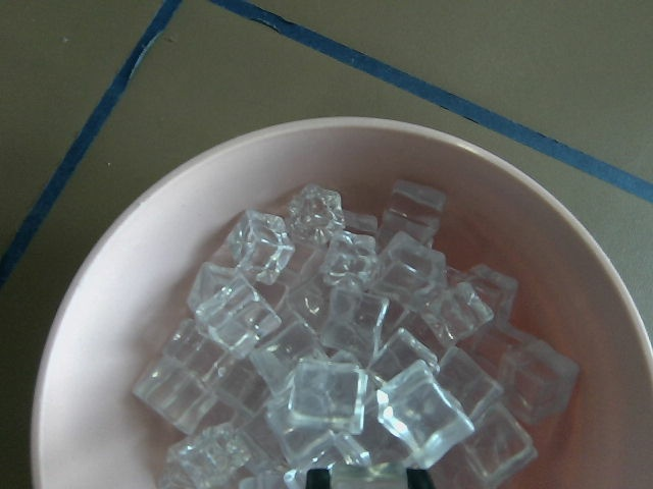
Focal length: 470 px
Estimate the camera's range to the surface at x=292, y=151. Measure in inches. 7.0
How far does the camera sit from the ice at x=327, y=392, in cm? 17.7
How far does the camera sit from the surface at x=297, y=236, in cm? 20.3
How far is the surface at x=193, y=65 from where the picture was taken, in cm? 27.9
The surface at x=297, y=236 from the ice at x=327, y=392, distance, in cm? 6.6
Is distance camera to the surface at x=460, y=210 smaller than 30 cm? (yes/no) yes
